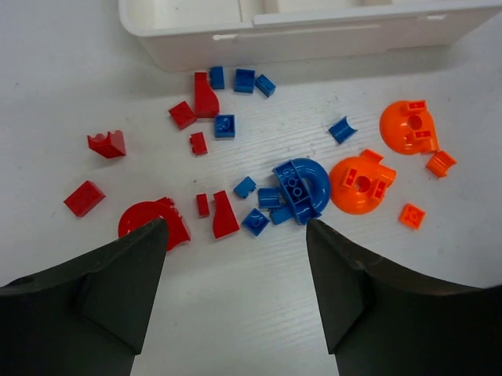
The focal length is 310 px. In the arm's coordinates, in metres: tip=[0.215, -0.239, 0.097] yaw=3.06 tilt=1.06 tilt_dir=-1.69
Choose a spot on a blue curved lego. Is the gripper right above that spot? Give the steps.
Blue curved lego: pixel (307, 201)
Going straight down, the gripper lands at: (238, 231)
Error right in the picture ~ 0.051 m
Error up in the picture ~ 0.022 m
Picture right, in the arm's axes = (cos(yaw), sin(yaw)) = (cos(3.06), sin(3.06)) = (-0.997, 0.082)
Picture up, in the arm's axes = (-sin(yaw), cos(yaw)) = (-0.082, -0.997)
Move = error right * picture right + error up * picture up = 0.051 * (-0.997, 0.082) + 0.022 * (-0.082, -0.997) = (-0.053, -0.018) m
Goal = tip + move = (0.215, -0.239) + (-0.053, -0.018) = (0.162, -0.257) m
Length of the move = sqrt((-0.053)**2 + (-0.018)**2) = 0.056 m
Lined up (within 0.02 m)? 0.056 >= 0.02, so no
